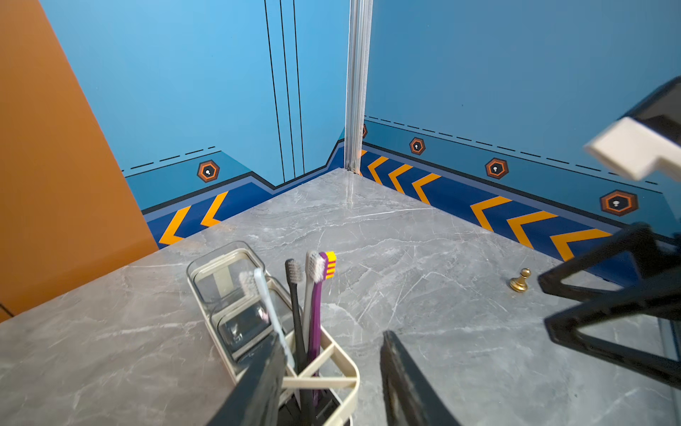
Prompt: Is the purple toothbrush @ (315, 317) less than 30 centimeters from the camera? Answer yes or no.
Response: Yes.

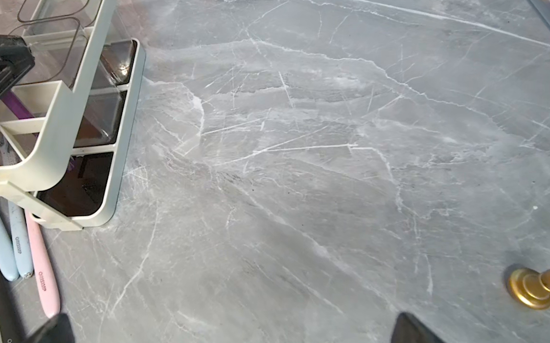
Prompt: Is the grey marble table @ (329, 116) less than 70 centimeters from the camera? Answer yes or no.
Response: Yes.

